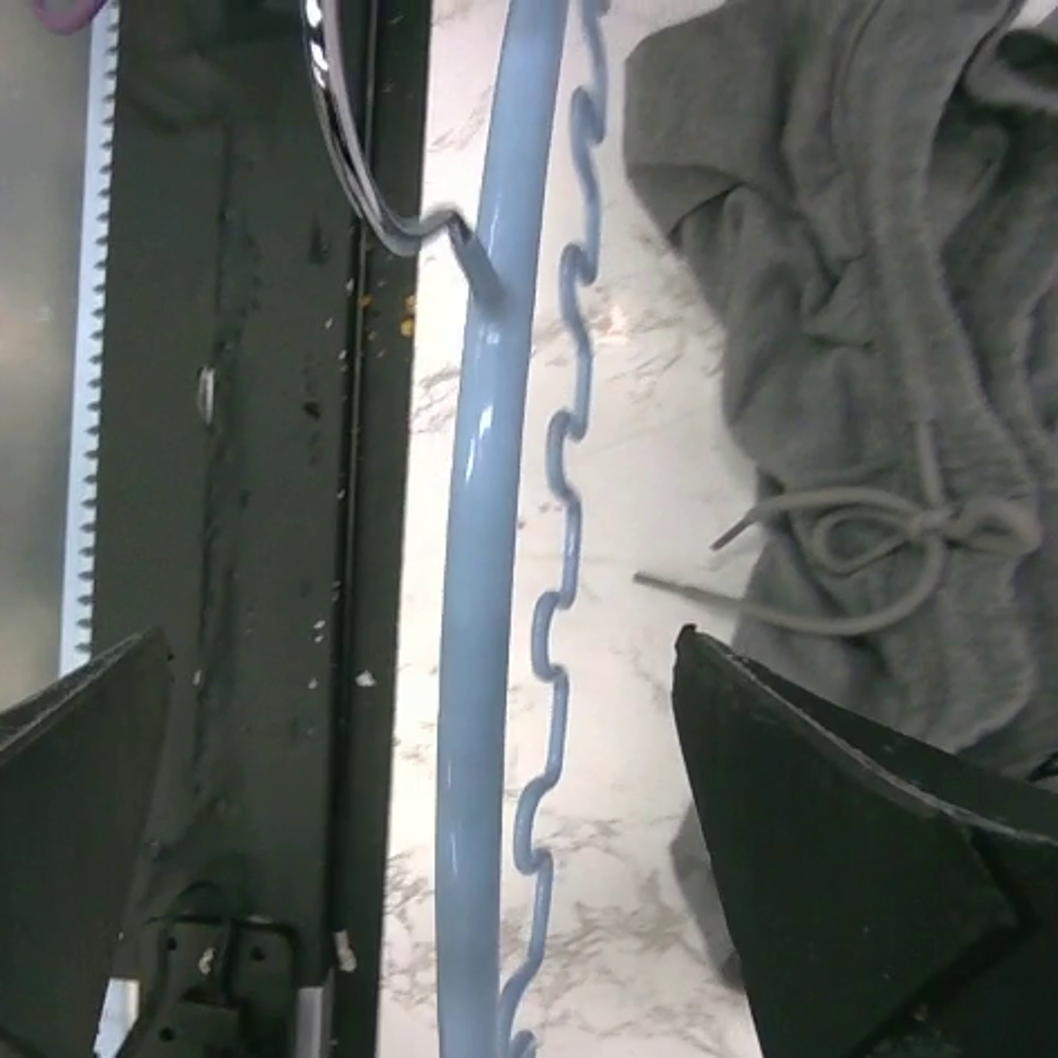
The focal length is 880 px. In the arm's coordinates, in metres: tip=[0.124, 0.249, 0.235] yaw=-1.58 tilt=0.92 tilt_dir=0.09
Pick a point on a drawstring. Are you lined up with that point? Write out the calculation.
Drawstring: pixel (987, 525)
Spot straight below the gripper: (494, 615)
Offset right in the picture ≈ 0.161 m
Offset up in the picture ≈ 0.030 m
Picture right, in the arm's axes = (cos(yaw), sin(yaw)) = (cos(-1.58), sin(-1.58)) = (-0.009, -1.000)
Picture up, in the arm's axes = (-sin(yaw), cos(yaw)) = (1.000, -0.009)
Move = offset right × picture right + offset up × picture up = 0.161 × (-0.009, -1.000) + 0.030 × (1.000, -0.009) = (0.029, -0.161) m
Goal = tip + move = (0.124, 0.249) + (0.029, -0.161) = (0.153, 0.088) m
Length of the move = √(0.029² + (-0.161)²) = 0.164 m
Lined up (within 0.02 m)? 0.164 ≥ 0.02, so no
